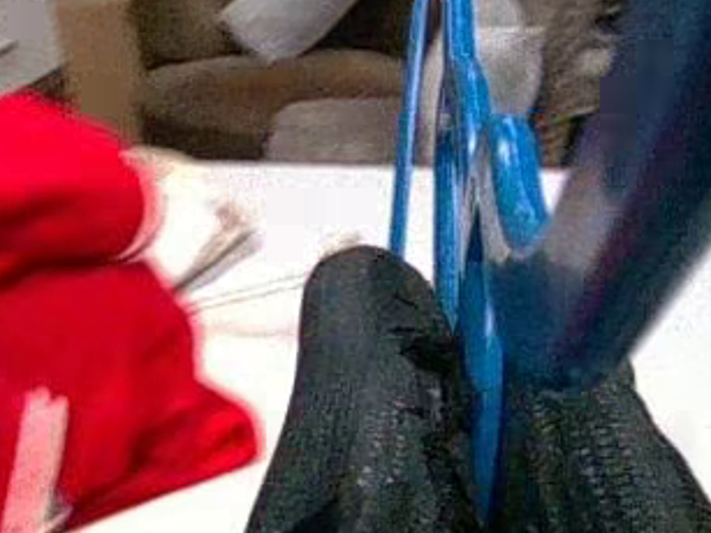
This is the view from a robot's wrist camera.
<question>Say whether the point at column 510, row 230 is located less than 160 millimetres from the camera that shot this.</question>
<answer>yes</answer>
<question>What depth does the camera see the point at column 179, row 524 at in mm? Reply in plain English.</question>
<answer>From the lens, the point at column 179, row 524 is about 294 millimetres away.</answer>
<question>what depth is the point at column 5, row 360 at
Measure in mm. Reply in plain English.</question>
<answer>The camera's distance to the point at column 5, row 360 comes out to 294 millimetres.</answer>
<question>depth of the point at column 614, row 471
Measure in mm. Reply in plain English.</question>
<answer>The camera sees the point at column 614, row 471 at a depth of 64 millimetres.</answer>
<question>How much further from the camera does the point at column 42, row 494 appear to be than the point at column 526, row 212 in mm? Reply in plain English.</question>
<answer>Relative to the point at column 526, row 212, the point at column 42, row 494 is further back by 208 millimetres.</answer>
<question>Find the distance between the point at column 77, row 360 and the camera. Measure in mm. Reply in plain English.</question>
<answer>The depth of the point at column 77, row 360 is 312 millimetres.</answer>
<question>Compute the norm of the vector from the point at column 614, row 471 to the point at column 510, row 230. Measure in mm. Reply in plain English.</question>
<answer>The point at column 614, row 471 and the point at column 510, row 230 are 19 millimetres apart.</answer>
